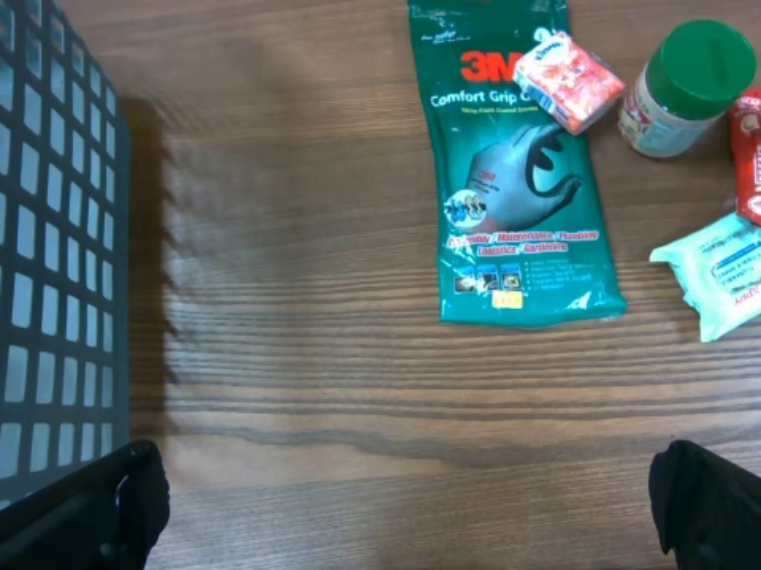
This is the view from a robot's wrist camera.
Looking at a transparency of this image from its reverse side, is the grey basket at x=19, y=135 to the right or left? right
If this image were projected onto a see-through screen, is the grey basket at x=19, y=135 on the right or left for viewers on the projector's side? left
